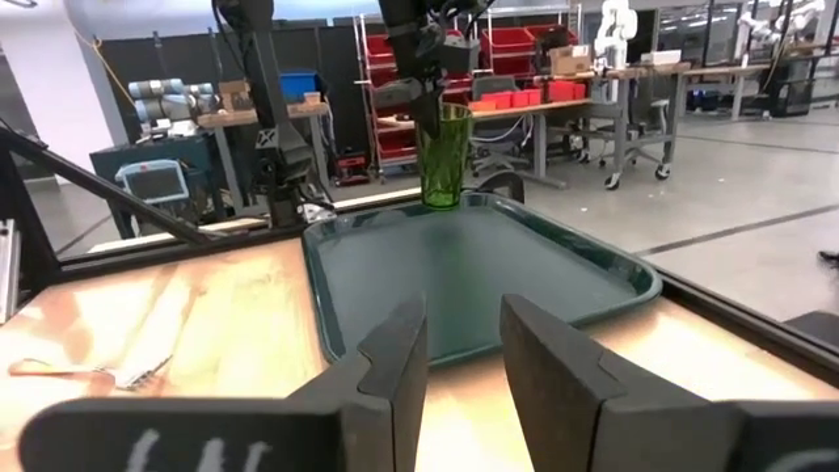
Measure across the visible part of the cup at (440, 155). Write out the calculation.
True size ~ 17.2 cm
Edge pixels: (434, 209), (447, 103)
Size in pixels = sqrt((447 - 434)**2 + (209 - 103)**2) = 107 px
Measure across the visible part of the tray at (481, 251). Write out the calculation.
True size ~ 34.1 cm
Edge pixels: (315, 303), (616, 250)
Size in pixels = sqrt((616 - 315)**2 + (303 - 250)**2) = 306 px
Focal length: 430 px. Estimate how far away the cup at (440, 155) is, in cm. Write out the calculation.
Distance from the camera = focal length * true size / size in pixels = 430 * 17.2 / 107 = 69.1 cm
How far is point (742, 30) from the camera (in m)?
4.708
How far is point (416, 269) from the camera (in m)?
0.531
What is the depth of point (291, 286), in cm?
52.6
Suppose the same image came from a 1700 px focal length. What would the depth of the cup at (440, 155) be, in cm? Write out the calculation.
Distance from the camera = focal length * true size / size in pixels = 1700 * 17.2 / 107 = 273.3 cm
